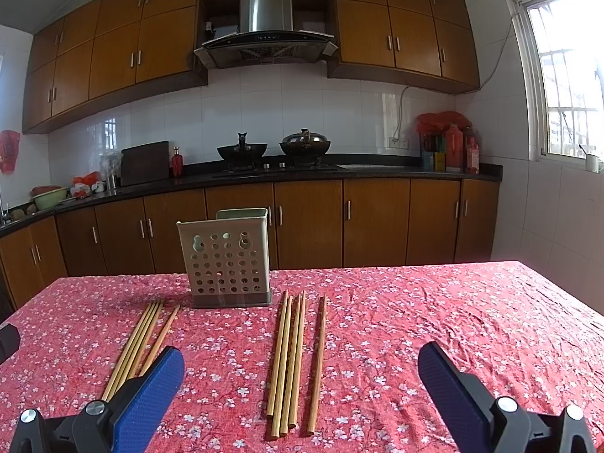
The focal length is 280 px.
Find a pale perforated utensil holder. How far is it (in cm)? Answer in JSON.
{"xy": [227, 250], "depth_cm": 40.6}
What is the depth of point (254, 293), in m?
0.439
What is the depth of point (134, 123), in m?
1.732
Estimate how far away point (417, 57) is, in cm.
142.6
